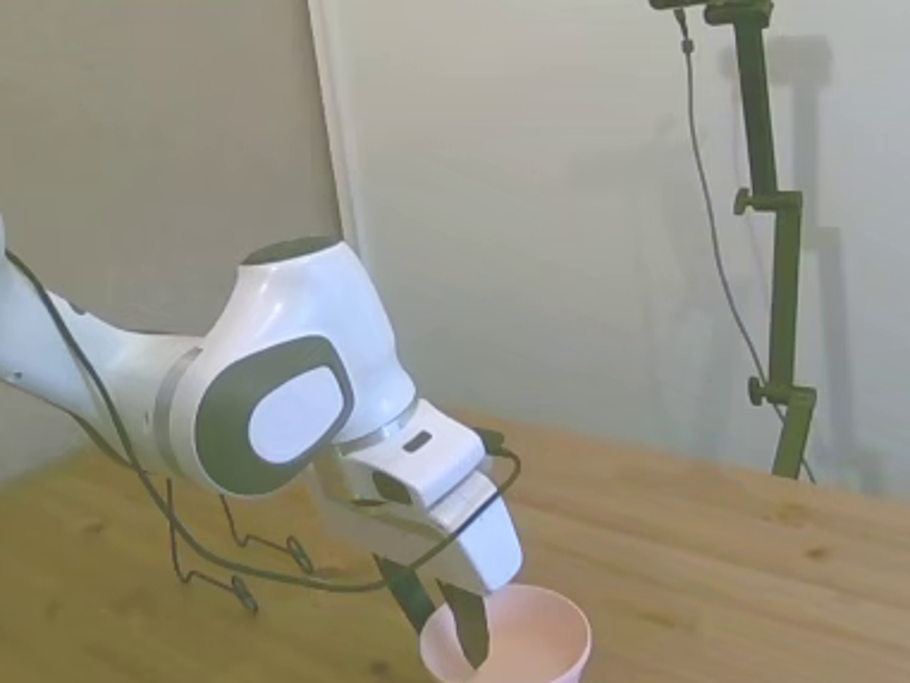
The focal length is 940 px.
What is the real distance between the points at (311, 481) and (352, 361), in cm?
16.9
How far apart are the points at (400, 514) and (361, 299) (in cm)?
16.1
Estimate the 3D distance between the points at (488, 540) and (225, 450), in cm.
18.6
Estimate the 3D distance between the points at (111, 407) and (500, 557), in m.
0.272
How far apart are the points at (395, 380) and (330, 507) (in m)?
0.155
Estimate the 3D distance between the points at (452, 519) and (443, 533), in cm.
3.6
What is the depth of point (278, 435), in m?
0.554
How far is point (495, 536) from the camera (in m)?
0.612
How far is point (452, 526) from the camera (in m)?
0.597
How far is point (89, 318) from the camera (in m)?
0.611
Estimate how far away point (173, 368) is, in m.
0.578
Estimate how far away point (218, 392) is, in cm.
54.2
